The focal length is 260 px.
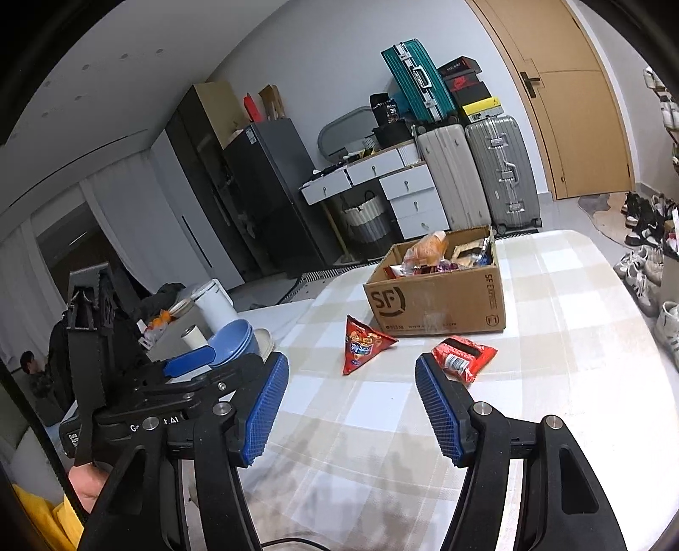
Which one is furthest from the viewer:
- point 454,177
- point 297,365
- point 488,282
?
point 454,177

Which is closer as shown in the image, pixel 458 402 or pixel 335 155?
pixel 458 402

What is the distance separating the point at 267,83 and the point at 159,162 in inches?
85.81

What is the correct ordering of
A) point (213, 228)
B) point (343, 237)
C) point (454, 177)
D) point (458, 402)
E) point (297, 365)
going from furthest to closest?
1. point (213, 228)
2. point (343, 237)
3. point (454, 177)
4. point (297, 365)
5. point (458, 402)

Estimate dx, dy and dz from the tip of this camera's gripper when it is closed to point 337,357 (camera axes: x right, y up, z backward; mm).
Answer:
(-27, -92, -373)

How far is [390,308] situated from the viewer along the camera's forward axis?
0.428 metres

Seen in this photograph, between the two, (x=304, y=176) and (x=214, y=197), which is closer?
(x=304, y=176)

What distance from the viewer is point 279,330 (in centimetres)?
95.4

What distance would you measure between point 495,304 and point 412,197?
5.576ft

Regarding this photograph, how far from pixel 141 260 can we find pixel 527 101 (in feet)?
16.100

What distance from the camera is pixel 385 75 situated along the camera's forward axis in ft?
5.645

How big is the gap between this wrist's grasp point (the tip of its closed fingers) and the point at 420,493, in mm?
222

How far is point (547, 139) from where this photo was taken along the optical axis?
145.1 cm

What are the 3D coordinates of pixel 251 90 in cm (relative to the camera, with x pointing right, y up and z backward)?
(-117.5, 239.9, -223.6)

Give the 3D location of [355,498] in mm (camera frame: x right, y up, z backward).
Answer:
(6, -249, -242)

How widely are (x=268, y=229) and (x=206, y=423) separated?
9.376 feet

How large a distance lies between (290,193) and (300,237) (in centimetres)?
45.7

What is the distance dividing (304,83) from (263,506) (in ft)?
10.019

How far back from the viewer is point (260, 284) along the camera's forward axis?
10.795ft

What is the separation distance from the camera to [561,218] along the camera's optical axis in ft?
4.759

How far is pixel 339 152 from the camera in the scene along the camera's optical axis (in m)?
2.325

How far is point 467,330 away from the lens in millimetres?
383

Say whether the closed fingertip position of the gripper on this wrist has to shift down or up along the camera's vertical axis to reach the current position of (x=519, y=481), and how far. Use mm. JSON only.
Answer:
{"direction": "down", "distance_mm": 162}

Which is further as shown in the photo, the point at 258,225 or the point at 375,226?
the point at 258,225

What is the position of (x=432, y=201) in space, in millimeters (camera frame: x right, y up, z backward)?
(610, 672, -1795)

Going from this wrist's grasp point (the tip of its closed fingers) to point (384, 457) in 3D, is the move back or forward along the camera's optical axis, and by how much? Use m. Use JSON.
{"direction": "forward", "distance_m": 0.151}

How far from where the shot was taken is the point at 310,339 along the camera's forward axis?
0.602 metres
